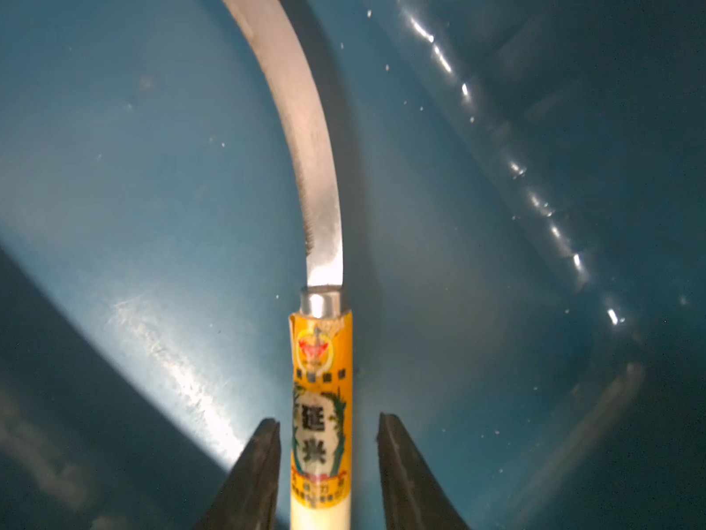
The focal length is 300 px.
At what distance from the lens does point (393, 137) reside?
0.403 feet

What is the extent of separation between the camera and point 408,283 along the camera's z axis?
12.7 cm

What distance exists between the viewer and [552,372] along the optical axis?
0.143m

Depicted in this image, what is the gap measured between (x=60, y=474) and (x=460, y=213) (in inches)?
7.10

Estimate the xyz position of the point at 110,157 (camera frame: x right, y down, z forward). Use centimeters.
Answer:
(-9.0, -3.7, 10.2)

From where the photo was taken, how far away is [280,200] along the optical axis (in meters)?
0.115

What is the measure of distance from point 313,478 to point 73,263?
114mm

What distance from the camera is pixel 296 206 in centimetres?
11.6

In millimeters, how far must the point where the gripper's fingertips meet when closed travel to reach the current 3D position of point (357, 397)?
32

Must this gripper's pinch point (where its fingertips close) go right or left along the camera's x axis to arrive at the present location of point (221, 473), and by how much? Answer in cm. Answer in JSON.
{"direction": "left", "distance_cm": 4.6}

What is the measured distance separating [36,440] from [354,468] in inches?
4.75

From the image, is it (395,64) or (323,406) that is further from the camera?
(395,64)

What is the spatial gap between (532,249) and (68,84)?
0.634 ft

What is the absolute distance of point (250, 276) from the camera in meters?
0.115

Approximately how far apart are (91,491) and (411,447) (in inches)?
4.75

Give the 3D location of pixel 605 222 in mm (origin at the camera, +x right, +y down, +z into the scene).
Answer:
(95, -15, 121)

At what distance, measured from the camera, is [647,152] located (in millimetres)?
99

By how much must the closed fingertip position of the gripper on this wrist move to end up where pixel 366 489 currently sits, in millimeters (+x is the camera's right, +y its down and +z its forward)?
(13, 39, 33)

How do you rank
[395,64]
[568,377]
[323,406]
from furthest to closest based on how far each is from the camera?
[568,377] > [395,64] > [323,406]

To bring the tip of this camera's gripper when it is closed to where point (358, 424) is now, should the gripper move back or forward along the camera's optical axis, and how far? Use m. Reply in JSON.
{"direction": "forward", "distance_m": 0.031}

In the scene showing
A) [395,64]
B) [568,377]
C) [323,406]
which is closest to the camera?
[323,406]

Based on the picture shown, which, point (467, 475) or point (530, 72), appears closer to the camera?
point (530, 72)

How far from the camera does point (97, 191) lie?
0.335ft

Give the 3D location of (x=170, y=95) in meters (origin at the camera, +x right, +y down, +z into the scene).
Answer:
(-0.069, -0.059, 0.105)

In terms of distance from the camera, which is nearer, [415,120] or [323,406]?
[323,406]

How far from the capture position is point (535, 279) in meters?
0.138

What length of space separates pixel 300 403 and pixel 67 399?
89 millimetres
